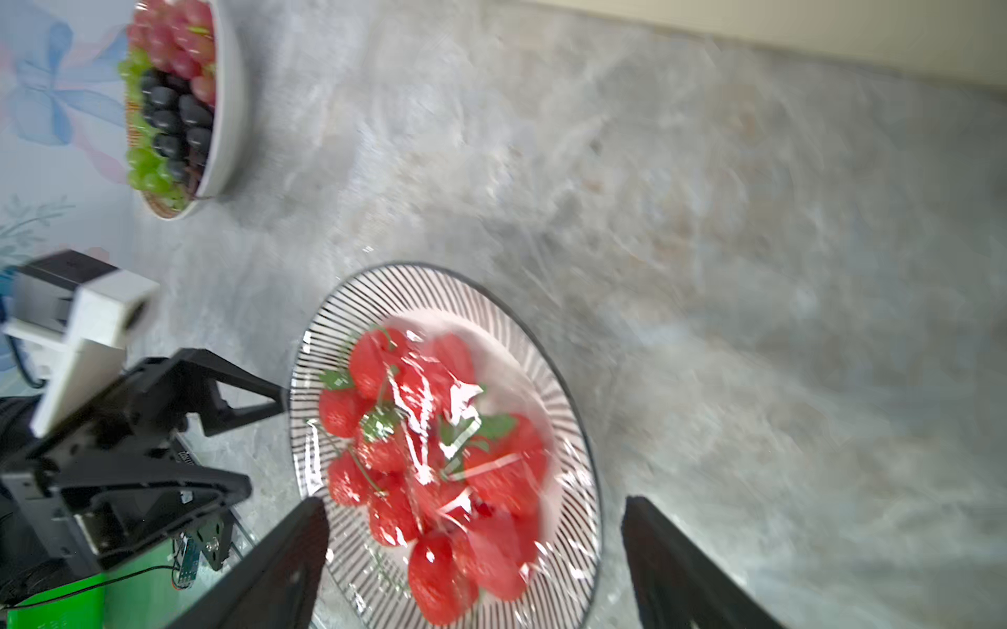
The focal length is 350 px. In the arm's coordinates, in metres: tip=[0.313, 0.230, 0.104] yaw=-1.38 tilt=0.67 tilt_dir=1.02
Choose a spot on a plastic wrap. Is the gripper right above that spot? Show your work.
Plastic wrap: at (438, 444)
Spot straight below the gripper: (568, 431)
Error right in the image ≈ -0.058 m
Error up in the image ≈ -0.010 m
Image right, in the arm's axes = (cos(yaw), sin(yaw)) = (cos(-1.38), sin(-1.38)) = (0.190, -0.982)
Image up, in the arm's axes = (-sin(yaw), cos(yaw)) = (0.982, 0.190)
Move = error right * image right + error up * image up = -0.058 * (0.190, -0.982) + (-0.010) * (0.982, 0.190) = (-0.021, 0.055) m
New position = tip + move = (0.313, 0.230) + (-0.021, 0.055) = (0.292, 0.285) m
Length of the move = sqrt((-0.021)^2 + 0.055^2) = 0.059 m
Lined up (within 0.02 m)? 0.059 >= 0.02, so no
